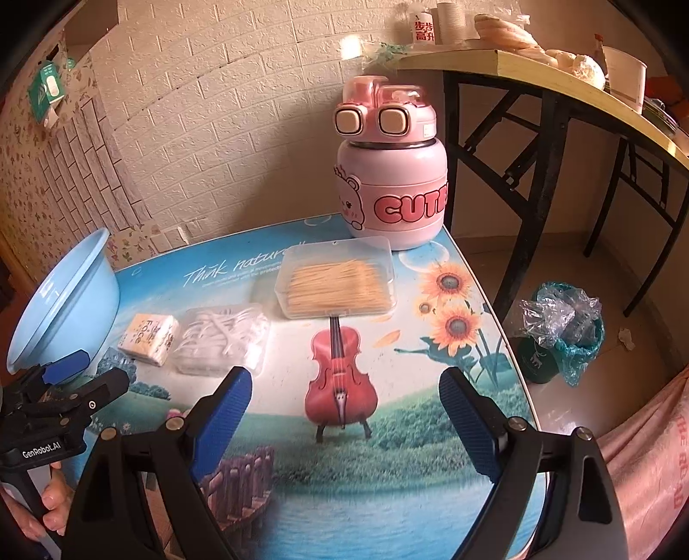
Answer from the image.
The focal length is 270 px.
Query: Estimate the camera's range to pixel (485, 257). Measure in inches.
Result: about 38.3 in
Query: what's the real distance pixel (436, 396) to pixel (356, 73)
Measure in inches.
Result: about 30.0 in
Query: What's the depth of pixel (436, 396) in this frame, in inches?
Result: about 5.9 in
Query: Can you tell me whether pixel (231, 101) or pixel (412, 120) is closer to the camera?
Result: pixel (412, 120)
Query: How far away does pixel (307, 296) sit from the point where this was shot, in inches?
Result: about 8.3 in
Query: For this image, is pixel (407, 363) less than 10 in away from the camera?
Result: yes
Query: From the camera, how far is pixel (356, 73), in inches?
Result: about 20.6 in
